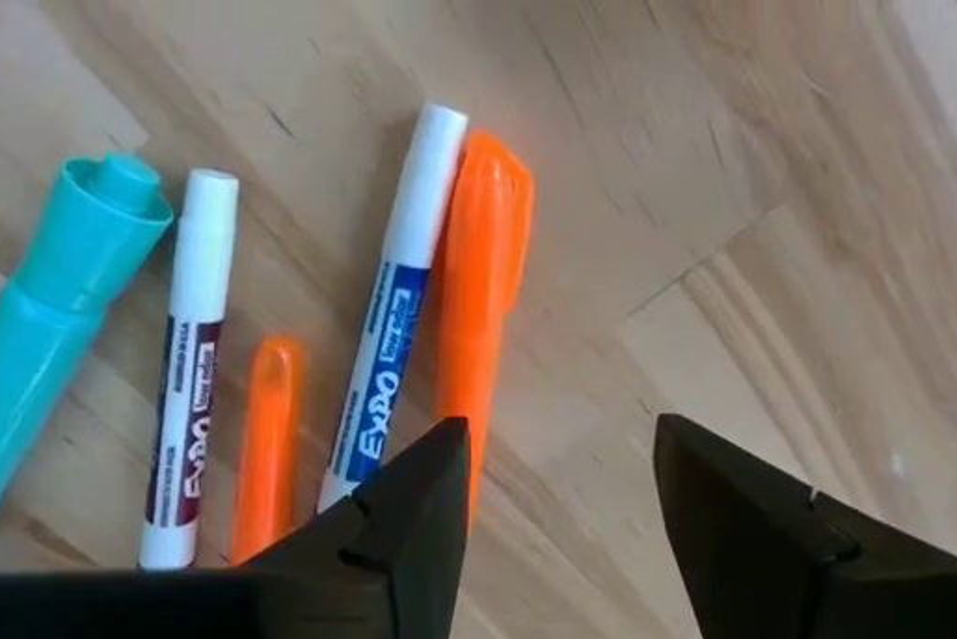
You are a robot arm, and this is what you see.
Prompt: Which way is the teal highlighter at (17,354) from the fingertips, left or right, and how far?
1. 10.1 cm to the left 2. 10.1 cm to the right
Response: 1

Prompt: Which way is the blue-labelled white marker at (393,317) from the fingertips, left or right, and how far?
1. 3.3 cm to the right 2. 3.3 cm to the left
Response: 2

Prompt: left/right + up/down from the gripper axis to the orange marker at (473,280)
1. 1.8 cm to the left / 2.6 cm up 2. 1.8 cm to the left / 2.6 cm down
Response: 1

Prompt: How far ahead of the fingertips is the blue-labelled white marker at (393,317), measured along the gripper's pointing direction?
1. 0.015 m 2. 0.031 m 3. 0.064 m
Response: 1

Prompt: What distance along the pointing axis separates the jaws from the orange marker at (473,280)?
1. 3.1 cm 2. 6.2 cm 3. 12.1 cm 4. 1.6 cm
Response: 4

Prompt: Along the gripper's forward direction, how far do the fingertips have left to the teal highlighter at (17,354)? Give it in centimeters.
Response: 0.6 cm

